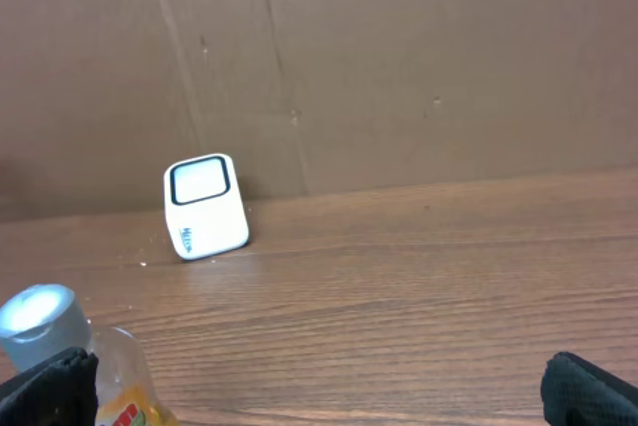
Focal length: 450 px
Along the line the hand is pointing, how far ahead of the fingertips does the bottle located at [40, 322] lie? 7.1 centimeters
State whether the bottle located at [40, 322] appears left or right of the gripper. left
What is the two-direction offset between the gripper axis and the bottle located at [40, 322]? left 11.8 centimeters, then down 4.4 centimeters
